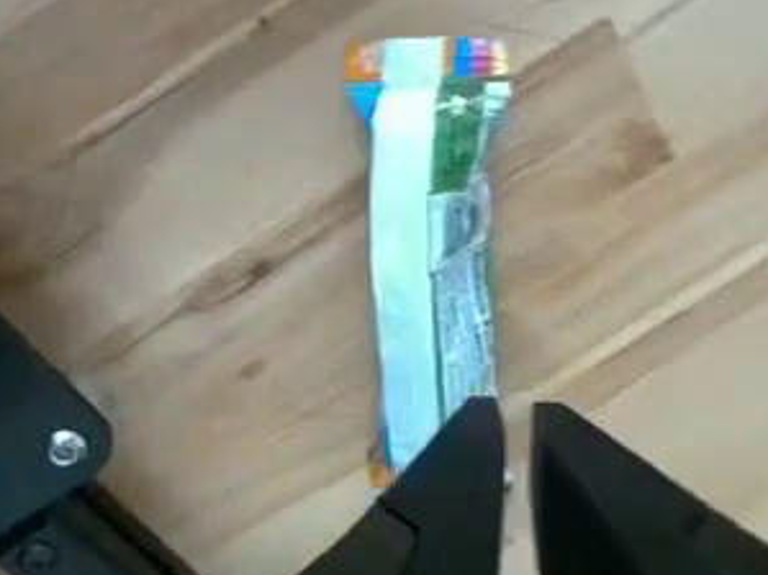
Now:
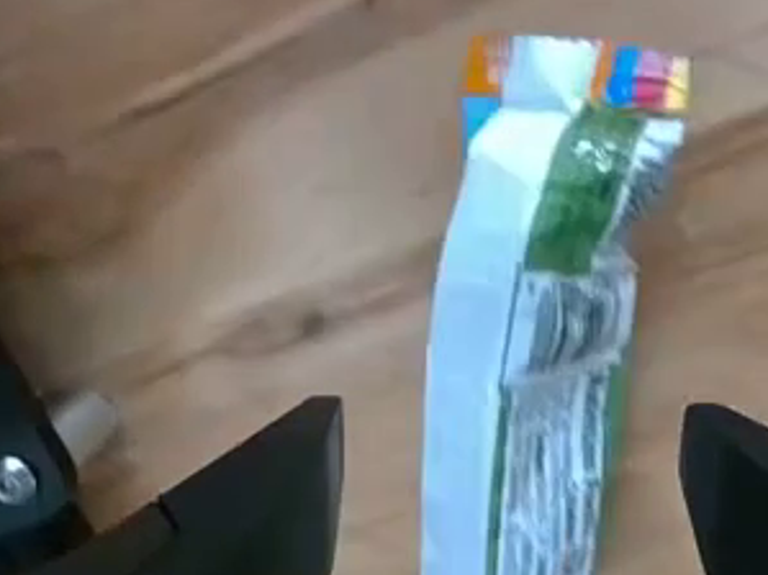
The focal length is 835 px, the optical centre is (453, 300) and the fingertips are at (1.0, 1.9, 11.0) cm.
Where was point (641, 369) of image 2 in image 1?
[496, 240]
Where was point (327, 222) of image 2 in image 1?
[257, 193]
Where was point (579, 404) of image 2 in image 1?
[469, 273]
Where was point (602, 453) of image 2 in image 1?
[488, 302]
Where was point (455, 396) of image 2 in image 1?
[399, 288]
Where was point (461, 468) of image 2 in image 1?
[409, 334]
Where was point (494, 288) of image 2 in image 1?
[414, 211]
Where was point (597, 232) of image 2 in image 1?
[471, 160]
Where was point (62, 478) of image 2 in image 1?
[105, 435]
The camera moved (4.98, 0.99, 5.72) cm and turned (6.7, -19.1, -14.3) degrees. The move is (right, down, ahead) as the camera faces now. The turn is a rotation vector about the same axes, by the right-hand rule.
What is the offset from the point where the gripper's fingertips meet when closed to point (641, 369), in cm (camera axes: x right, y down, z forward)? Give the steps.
Match in image 1: (496, 240)
Lens distortion: small
Without the rotation = (496, 240) rotated by (-6.7, 19.1, 14.3) degrees = (791, 387)
Parallax in x = 791 − 641 = 150 px
Pixels from centre = 791 − 453 = 338 px
Depth = (focal length × move right − pixels from centre × move ahead) ÷ parallax = (835 × 4.98 − 338 × 5.72) ÷ 150 = (4158.3 − 1933.36) ÷ 150 = 2224.94 ÷ 150 = 14.8 cm
Right of the camera = (x − centre x) × depth ÷ focal length = (641 − 453) × 14.8 ÷ 835 = 3.3 cm
Down from the camera = (y − centre y) × depth ÷ focal length = (369 − 300) × 14.8 ÷ 835 = 1.2 cm
Offset = (right, down, depth) − fingertips = (3.3, 1.2, 14.8) − (1.0, 1.9, 11.0) = (2.3, -0.7, 3.8) cm
Between the fingers? no
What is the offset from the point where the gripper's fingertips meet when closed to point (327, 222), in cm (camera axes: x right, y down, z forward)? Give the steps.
Match in image 1: (257, 193)
Lens distortion: small
Without the rotation = (257, 193) rotated by (-6.7, 19.1, 14.3) degrees = (557, 283)
Parallax in x = 557 − 327 = 230 px
Pixels from centre = 557 − 453 = 104 px
Depth = (focal length × move right − pixels from centre × move ahead) ÷ parallax = (835 × 4.98 − 104 × 5.72) ÷ 230 = (4158.3 − 594.88) ÷ 230 = 3563.42 ÷ 230 = 15.5 cm
Right of the camera = (x − centre x) × depth ÷ focal length = (327 − 453) × 15.5 ÷ 835 = -2.3 cm
Down from the camera = (y − centre y) × depth ÷ focal length = (222 − 300) × 15.5 ÷ 835 = -1.4 cm
Offset = (right, down, depth) − fingertips = (-2.3, -1.4, 15.5) − (1.0, 1.9, 11.0) = (-3.3, -3.3, 4.5) cm
Between the fingers? no
